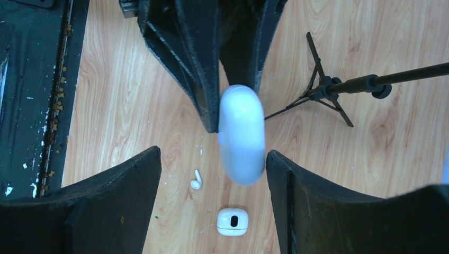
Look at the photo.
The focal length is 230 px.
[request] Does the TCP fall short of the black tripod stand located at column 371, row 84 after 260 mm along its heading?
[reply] nope
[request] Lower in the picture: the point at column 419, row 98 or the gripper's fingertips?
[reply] the gripper's fingertips
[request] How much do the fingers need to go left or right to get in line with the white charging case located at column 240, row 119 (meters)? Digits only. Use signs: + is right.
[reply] 0.017
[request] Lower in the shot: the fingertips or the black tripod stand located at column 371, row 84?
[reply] the fingertips
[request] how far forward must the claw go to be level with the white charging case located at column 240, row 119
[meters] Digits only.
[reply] 0.007
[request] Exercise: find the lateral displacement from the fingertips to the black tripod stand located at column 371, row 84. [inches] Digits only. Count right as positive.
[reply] 6.9
